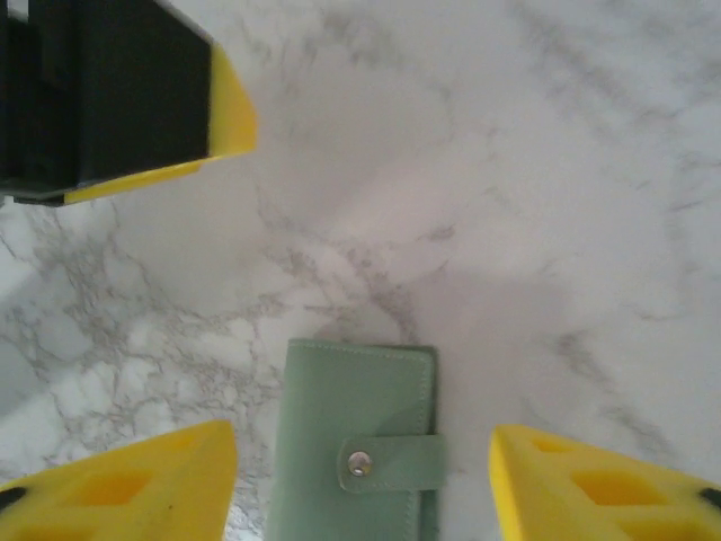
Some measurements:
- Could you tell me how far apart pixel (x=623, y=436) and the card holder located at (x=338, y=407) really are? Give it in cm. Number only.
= 13
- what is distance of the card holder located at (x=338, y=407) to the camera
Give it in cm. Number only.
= 20
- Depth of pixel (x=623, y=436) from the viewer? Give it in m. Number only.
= 0.20
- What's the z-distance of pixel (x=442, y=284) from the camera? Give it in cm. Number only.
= 24
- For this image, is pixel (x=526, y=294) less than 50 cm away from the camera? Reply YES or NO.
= YES
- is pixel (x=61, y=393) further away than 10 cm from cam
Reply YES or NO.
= YES
